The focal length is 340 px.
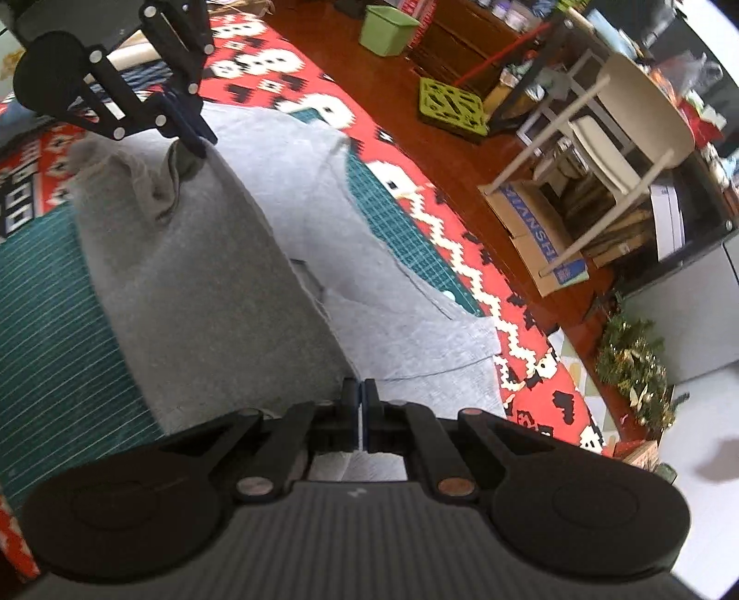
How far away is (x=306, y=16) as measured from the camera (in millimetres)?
1410

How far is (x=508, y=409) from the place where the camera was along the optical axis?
0.891 feet

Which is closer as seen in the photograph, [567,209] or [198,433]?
[198,433]

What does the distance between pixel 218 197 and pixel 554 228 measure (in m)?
1.34

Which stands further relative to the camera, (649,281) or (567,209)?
(567,209)

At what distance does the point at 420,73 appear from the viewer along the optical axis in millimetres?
1411

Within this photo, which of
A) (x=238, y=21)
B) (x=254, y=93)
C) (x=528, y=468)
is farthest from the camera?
(x=238, y=21)

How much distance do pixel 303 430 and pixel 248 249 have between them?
0.466 ft

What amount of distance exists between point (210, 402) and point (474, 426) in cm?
15.0

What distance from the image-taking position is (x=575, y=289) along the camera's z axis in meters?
1.14

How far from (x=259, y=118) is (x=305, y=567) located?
0.35 metres

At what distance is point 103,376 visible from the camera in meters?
0.18

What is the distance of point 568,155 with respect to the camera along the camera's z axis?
3.684 feet

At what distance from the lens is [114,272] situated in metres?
0.20

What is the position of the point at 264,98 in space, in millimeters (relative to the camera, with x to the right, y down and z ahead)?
(-102, -230, 325)

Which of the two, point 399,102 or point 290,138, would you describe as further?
point 399,102

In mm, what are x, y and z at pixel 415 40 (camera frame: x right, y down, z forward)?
(310, -1375, 1386)

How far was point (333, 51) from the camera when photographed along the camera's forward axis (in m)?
1.30

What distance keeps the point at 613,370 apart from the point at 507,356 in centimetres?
110.6

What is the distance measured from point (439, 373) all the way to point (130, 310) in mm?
231

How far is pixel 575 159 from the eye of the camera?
1.12 m

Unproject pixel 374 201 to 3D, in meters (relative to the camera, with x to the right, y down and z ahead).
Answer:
(0.017, -0.095, 0.311)

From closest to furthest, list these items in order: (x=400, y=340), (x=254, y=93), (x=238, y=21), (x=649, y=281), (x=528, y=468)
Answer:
(x=528, y=468), (x=400, y=340), (x=254, y=93), (x=238, y=21), (x=649, y=281)
